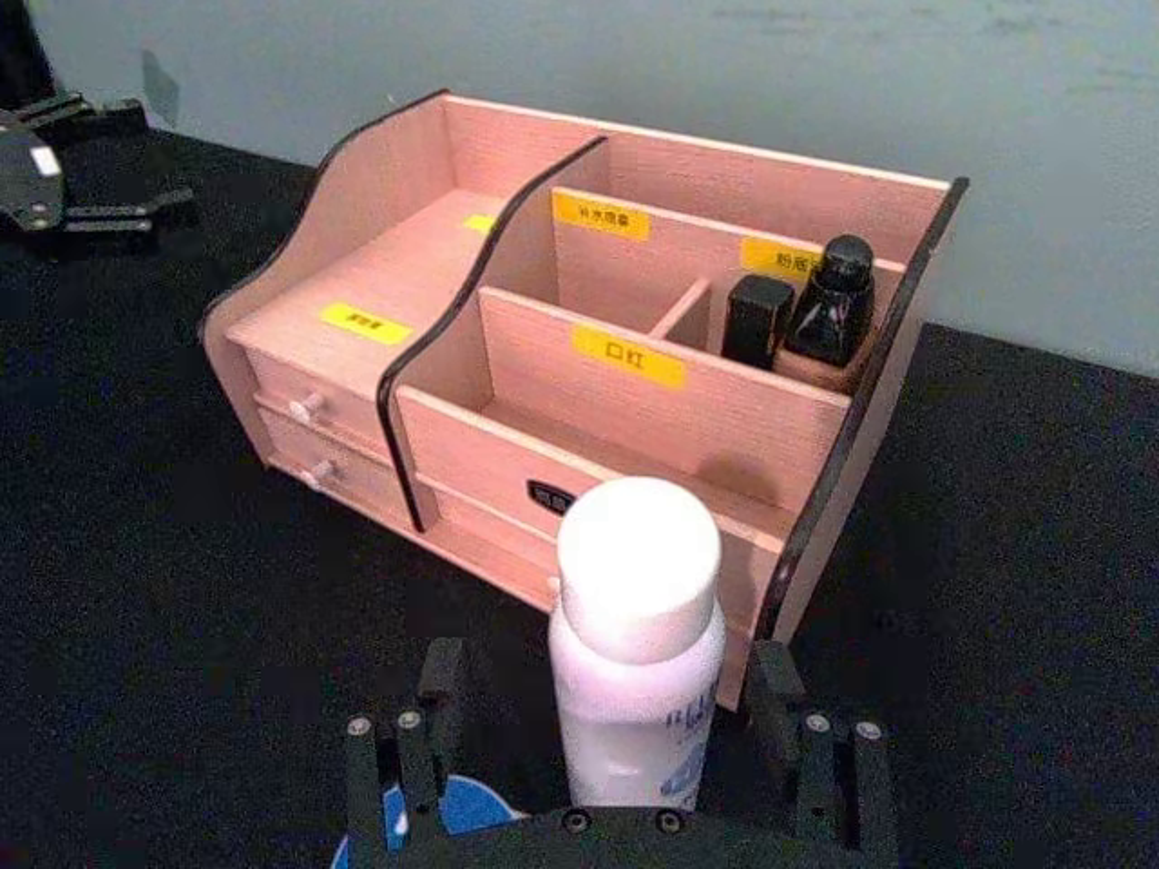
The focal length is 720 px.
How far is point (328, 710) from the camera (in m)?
0.279
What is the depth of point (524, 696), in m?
0.280
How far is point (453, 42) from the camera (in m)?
0.518
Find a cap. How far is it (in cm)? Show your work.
Location: (638, 534)
Edges: (639, 478), (639, 663)
Size in the image = 663 - 478 = 185 px
Real size ≈ 4.0 cm
Distance from the camera = focal length * real size / size in the image = 720 * 4.0 / 185 = 15.6 cm
